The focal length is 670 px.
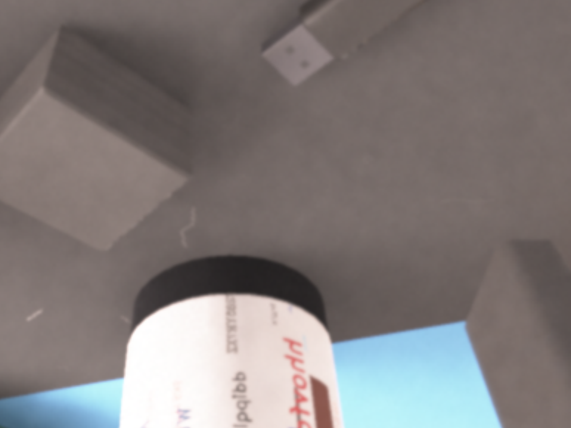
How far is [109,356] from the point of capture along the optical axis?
0.246m

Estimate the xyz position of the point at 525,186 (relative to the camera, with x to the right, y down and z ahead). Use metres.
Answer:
(0.067, -0.008, 0.196)

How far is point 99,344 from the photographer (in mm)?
240

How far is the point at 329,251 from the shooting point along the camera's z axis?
211mm

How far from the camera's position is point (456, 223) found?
0.206 m

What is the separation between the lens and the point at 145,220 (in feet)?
0.636

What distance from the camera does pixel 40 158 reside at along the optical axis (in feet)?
0.461

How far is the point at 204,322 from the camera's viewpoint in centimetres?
19.2

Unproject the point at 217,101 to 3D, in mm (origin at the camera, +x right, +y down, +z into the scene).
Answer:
(-17, -28, 164)

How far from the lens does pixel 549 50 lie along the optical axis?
162mm

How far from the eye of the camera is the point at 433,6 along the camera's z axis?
15.0 centimetres
